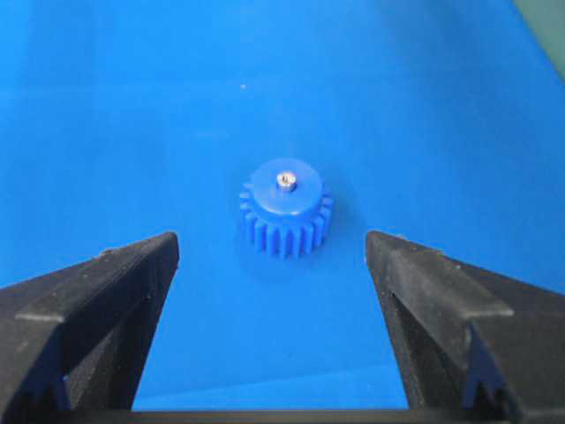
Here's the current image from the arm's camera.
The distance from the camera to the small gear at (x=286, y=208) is 38cm.
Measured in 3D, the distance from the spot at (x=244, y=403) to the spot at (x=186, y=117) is 25cm.
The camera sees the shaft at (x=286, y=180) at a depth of 38cm.
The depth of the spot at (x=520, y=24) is 58cm.
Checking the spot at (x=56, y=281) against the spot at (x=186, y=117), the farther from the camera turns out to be the spot at (x=186, y=117).
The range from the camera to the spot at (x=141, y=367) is 13cm.
